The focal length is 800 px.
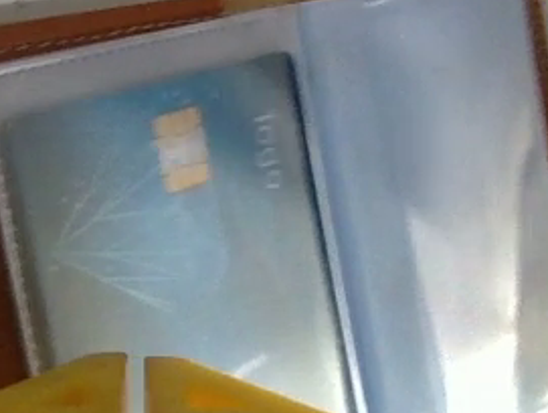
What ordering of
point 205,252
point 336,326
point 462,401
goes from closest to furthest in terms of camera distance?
1. point 205,252
2. point 336,326
3. point 462,401

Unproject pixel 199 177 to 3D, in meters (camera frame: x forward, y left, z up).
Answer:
(0.115, 0.011, 0.004)

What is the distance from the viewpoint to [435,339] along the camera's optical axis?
158 mm

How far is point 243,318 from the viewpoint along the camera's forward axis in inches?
4.81

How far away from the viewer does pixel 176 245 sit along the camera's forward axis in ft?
0.368

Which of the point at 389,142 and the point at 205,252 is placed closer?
the point at 205,252

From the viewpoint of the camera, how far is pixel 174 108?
0.112 meters

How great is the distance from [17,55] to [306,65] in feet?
0.169

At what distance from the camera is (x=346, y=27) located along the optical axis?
0.459 feet

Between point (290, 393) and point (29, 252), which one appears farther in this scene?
point (290, 393)

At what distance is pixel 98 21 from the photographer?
0.351 feet

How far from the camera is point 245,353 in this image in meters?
0.122

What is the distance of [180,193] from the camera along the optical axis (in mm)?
113

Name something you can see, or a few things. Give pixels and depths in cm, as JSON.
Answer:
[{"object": "blue credit card", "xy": [156, 223], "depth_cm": 10.9}]

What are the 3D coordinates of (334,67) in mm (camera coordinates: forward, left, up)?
(137, -10, 23)

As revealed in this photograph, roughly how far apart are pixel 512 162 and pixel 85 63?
4.19 inches
